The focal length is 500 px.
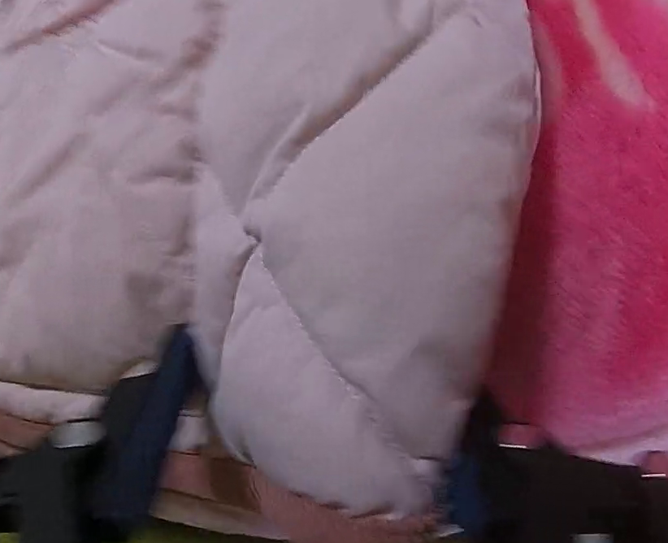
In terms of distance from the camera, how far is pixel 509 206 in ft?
0.314

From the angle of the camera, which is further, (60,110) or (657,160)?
(60,110)

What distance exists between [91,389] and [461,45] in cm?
14.1

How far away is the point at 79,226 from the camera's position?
0.138m

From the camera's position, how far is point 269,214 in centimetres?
10.5

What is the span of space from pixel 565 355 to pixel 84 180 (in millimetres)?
147

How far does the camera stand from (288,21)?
12.6 centimetres

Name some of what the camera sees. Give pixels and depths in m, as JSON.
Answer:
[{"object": "jacket", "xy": [156, 71], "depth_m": 0.148}]

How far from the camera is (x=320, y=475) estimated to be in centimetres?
8.9

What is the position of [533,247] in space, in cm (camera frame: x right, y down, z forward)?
(5.0, -0.5, 11.8)

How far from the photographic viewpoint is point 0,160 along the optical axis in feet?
0.554

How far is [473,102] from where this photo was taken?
98 mm

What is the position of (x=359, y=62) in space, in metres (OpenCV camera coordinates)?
(0.006, -0.048, 0.109)

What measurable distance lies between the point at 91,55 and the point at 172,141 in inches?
3.05

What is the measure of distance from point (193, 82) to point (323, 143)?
6.2 cm

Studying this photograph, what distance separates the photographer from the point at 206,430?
11.7 centimetres

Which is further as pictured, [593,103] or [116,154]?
[116,154]

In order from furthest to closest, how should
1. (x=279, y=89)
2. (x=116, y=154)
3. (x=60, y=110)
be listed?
(x=60, y=110)
(x=116, y=154)
(x=279, y=89)
